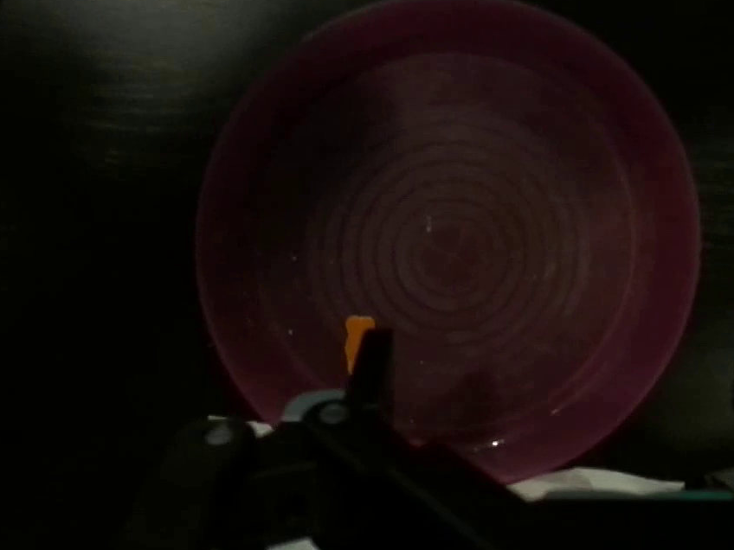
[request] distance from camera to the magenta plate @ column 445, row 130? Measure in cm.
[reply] 24.2 cm
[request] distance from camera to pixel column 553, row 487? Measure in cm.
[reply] 27.1 cm
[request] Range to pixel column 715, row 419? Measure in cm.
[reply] 26.6 cm
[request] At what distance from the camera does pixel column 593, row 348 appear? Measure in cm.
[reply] 25.5 cm
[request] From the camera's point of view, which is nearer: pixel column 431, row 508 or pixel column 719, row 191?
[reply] pixel column 431, row 508
